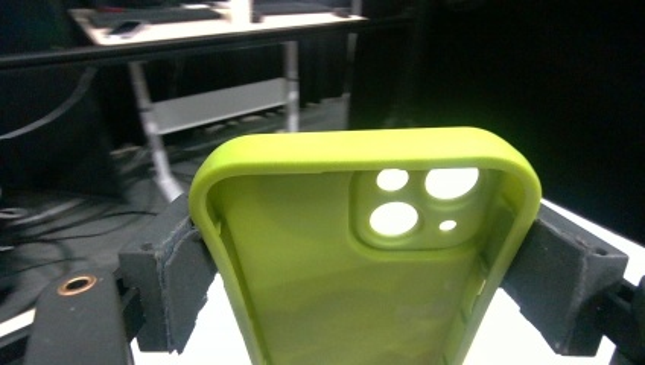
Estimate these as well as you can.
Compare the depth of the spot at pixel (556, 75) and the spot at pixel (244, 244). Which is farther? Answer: The spot at pixel (556, 75) is deeper.
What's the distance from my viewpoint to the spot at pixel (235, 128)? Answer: It's about 211.5 cm away.
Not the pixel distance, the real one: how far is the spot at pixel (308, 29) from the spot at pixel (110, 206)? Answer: Approximately 116.2 cm.
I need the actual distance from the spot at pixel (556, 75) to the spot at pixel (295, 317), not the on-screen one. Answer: That's roughly 110.4 cm.
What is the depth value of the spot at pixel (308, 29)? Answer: 103.6 cm or so.
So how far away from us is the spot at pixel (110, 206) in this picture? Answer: About 146.9 cm from the camera.
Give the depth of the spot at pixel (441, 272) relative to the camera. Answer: It's 9.0 cm away.
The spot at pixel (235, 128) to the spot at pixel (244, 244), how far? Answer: The distance is about 213.3 cm.
